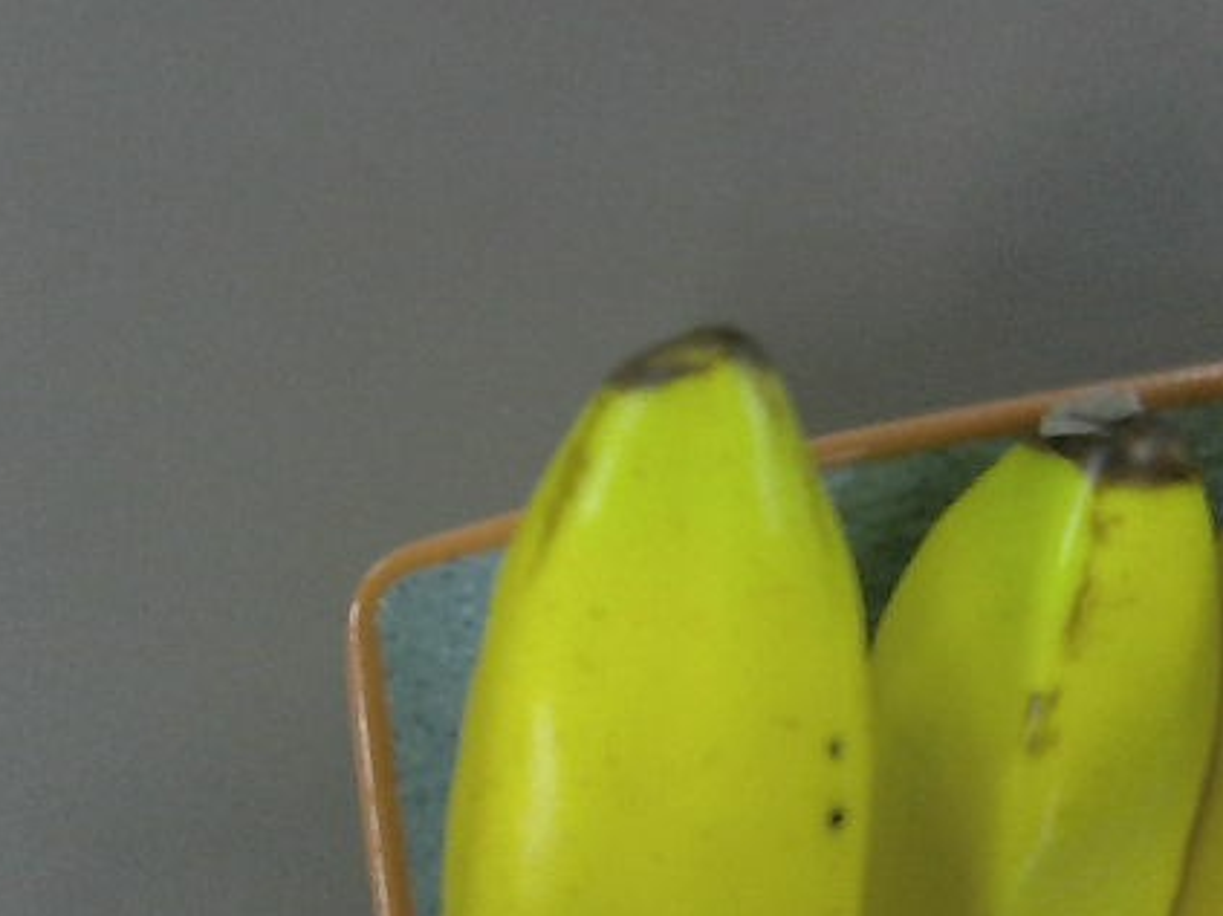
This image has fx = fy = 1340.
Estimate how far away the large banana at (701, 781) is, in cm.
10.8
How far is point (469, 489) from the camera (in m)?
0.22
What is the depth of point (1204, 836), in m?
0.15
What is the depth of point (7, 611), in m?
0.22
